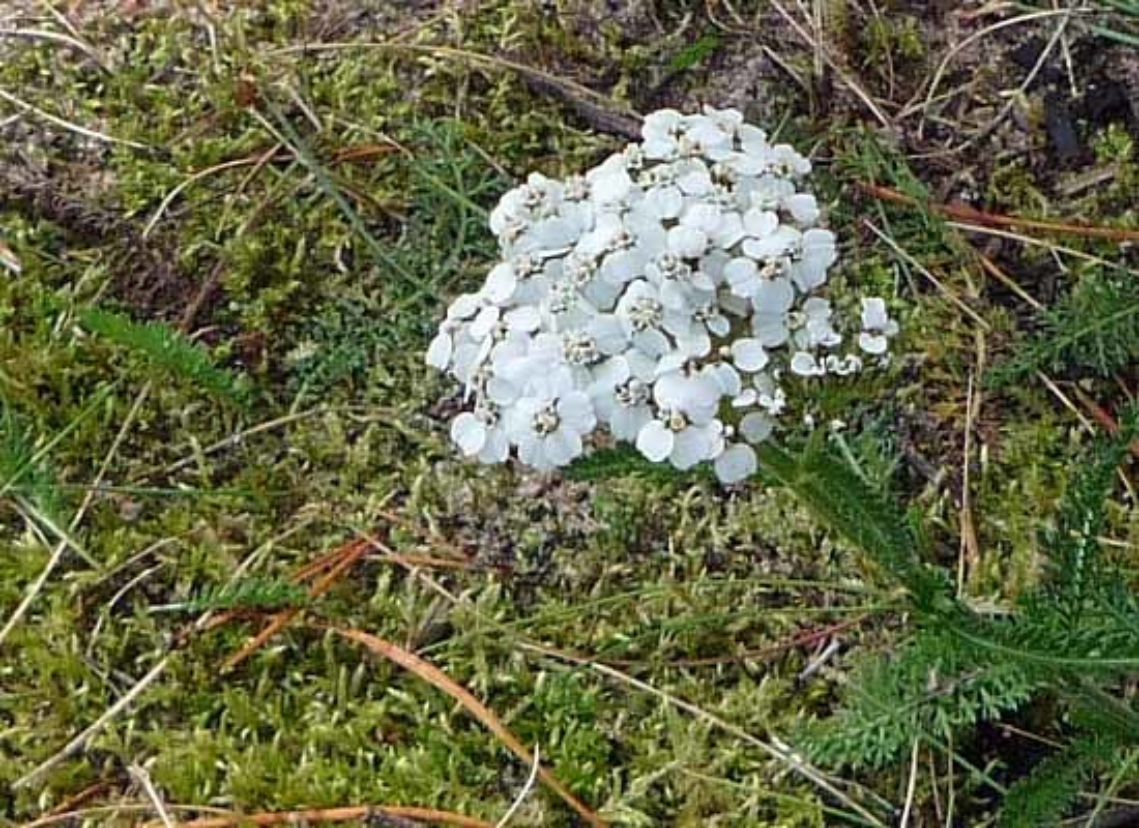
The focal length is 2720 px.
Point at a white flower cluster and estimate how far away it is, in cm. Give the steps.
Location: (651, 305)
Opposite edges: (452, 425), (829, 230)
Size in pixels = sqrt((829 - 452)**2 + (425 - 230)**2) = 424 px
Physical size ~ 6.7 cm
Distance = focal length * physical size / size in pixels = 2720 * 6.7 / 424 = 43.0 cm
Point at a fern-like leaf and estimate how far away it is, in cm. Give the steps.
Location: (858, 518)
Opposite edges: (769, 444), (953, 603)
Size in pixels = sqrt((953 - 769)**2 + (603 - 444)**2) = 243 px
Physical size ~ 4.0 cm
Distance = focal length * physical size / size in pixels = 2720 * 4.0 / 243 = 44.8 cm
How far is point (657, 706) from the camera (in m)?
0.527
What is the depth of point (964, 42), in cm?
63.3
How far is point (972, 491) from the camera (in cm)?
55.3
